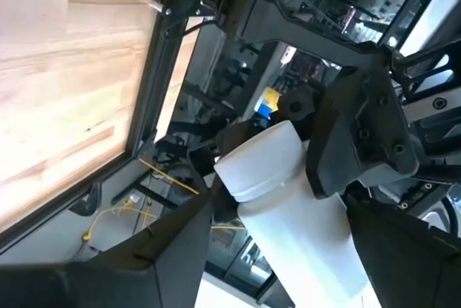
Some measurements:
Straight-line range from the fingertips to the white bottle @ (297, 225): 1.2 cm.
